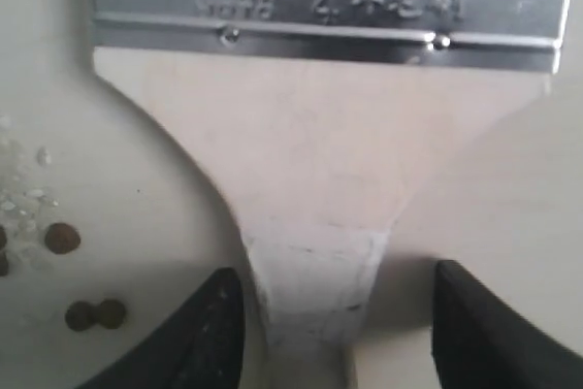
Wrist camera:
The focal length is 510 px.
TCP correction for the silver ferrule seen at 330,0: 0 cm left, 7 cm up
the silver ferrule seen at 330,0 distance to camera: 10 cm
